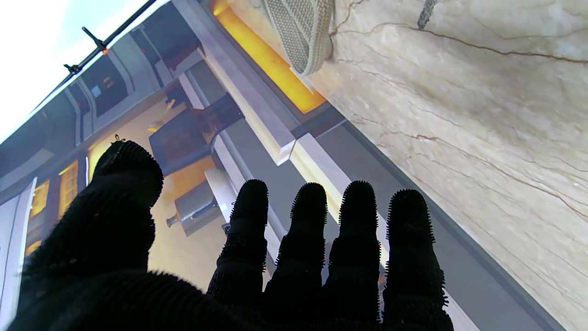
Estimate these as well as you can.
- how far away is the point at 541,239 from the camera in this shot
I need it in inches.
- 9.7 in
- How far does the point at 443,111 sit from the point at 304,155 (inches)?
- 12.1 in
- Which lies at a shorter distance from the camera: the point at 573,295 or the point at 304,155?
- The point at 573,295
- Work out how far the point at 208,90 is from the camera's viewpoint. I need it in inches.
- 27.9 in
